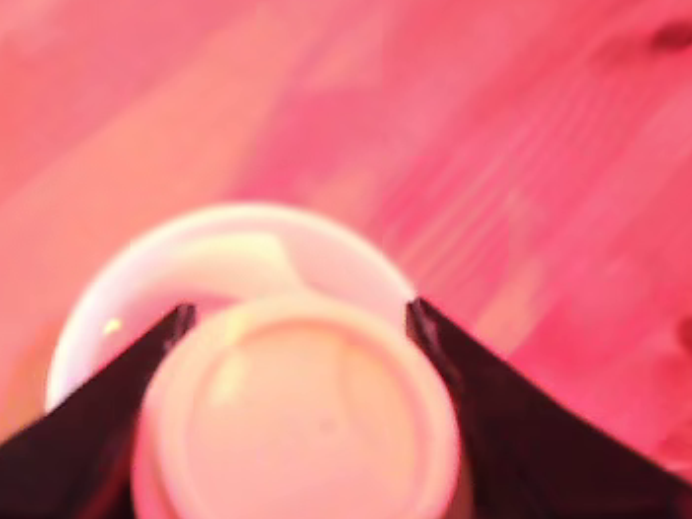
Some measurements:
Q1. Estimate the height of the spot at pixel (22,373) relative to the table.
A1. approx. 0 mm

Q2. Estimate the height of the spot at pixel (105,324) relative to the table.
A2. approx. 71 mm

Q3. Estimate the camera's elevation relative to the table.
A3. approx. 262 mm

